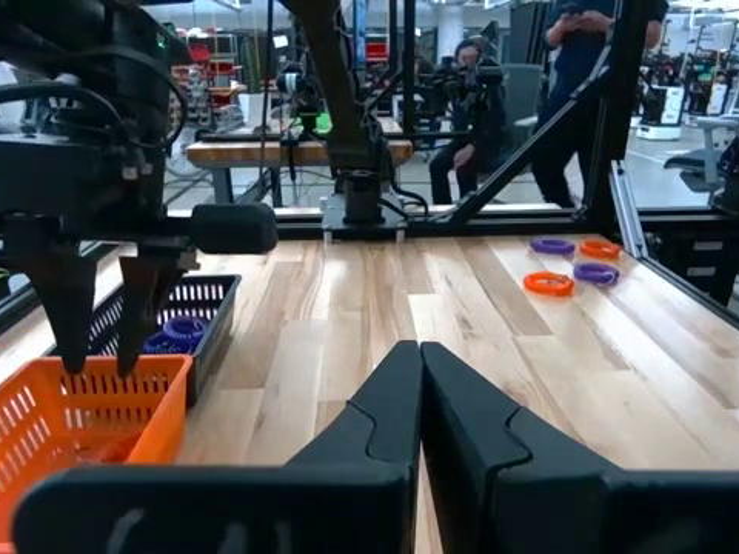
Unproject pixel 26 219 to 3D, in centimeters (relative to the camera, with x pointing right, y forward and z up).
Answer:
(-18.1, 26.5, 3.0)

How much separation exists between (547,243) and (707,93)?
12.015 ft

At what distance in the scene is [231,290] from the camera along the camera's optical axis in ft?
1.539

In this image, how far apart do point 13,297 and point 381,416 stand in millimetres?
619

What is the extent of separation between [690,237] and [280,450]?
0.758m

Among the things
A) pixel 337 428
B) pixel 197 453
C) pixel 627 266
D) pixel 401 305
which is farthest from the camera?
pixel 627 266

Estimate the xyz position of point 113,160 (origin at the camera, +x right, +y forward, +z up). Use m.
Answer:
(-0.128, 0.252, 0.058)

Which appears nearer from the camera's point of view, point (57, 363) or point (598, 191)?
point (57, 363)

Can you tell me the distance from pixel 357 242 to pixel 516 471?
69.4cm

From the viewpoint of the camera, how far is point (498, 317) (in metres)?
0.514

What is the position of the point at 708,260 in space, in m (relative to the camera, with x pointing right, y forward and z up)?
(0.566, 0.810, 0.027)

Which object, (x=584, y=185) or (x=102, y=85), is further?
(x=584, y=185)

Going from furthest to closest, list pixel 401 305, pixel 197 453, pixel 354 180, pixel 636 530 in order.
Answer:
pixel 354 180 > pixel 401 305 > pixel 197 453 > pixel 636 530

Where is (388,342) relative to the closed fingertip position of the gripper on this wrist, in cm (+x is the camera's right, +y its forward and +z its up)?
(0.6, 36.3, -4.2)

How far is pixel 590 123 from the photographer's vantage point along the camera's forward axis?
0.789 meters

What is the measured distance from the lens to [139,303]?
293mm

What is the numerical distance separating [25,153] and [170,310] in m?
0.287

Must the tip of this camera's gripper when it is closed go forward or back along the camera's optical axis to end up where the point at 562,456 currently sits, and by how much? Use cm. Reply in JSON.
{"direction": "back", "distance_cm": 4.9}

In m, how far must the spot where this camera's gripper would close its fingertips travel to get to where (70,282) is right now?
0.252

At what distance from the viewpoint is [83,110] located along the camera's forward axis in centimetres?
26.2

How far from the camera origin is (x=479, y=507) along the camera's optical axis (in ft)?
0.212

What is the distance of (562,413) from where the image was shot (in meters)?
0.367

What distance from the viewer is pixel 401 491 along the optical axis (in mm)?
35

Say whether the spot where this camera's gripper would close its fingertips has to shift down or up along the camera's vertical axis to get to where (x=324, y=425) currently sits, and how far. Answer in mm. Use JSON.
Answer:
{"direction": "down", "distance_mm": 87}

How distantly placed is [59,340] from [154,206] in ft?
0.314

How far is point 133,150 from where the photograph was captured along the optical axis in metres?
0.272

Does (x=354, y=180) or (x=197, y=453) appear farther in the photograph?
(x=354, y=180)
